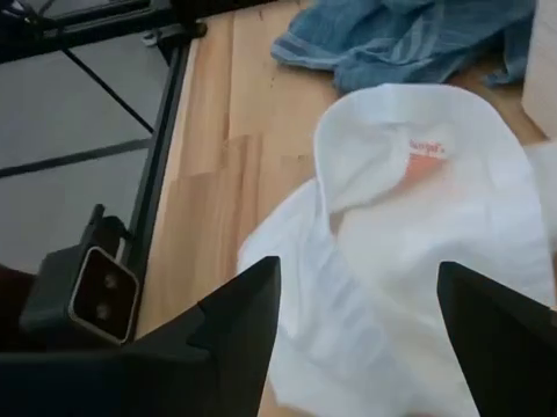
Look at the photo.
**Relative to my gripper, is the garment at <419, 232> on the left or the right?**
right

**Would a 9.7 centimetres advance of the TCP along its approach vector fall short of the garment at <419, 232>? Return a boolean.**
false

